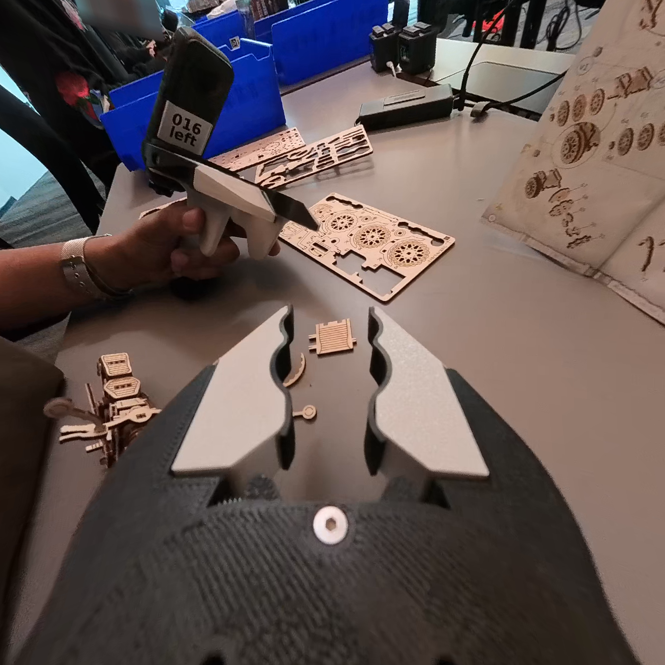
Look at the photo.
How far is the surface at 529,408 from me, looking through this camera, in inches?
6.1
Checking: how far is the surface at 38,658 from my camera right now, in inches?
1.5
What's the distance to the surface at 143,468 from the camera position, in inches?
2.5
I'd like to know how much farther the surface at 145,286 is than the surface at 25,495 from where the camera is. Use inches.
4.8
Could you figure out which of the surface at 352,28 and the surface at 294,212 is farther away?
surface at 352,28
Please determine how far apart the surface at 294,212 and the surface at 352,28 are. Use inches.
29.0
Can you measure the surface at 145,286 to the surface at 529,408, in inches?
14.4
